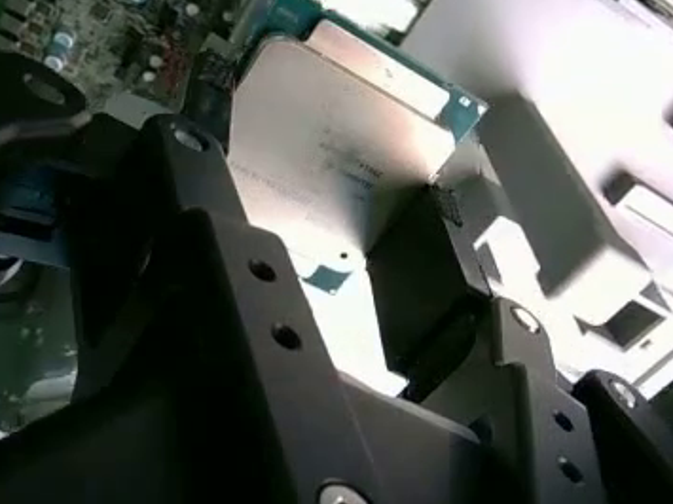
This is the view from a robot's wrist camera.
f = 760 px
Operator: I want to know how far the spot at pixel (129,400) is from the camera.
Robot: 3.0 inches
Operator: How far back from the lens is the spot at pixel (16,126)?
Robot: 3.7 inches
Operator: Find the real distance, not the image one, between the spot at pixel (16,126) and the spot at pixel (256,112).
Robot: 2.3 inches
